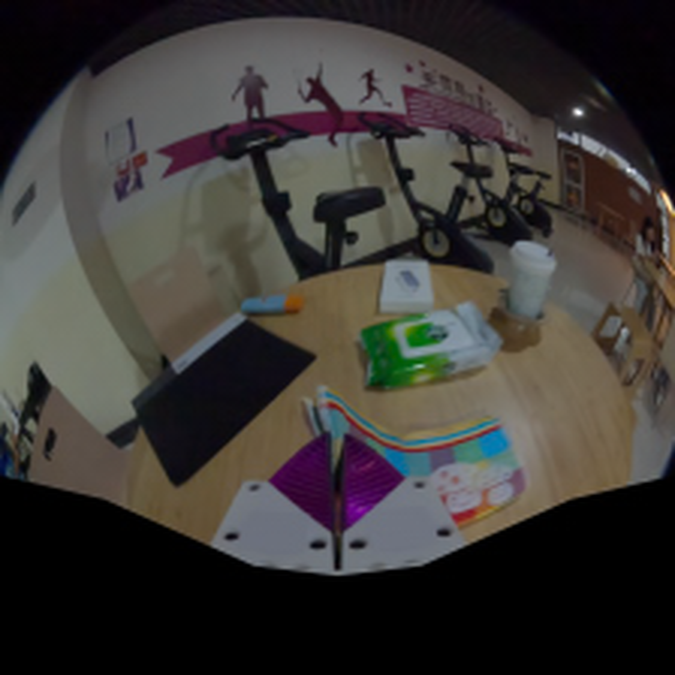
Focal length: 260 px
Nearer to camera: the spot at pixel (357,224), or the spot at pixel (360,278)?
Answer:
spot at pixel (360,278)
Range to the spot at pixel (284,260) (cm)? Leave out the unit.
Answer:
200.2
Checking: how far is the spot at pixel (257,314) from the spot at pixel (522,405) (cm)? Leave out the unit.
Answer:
55.9
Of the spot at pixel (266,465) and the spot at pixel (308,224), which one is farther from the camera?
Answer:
spot at pixel (308,224)
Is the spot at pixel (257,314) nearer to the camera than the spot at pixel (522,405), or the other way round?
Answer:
spot at pixel (522,405)
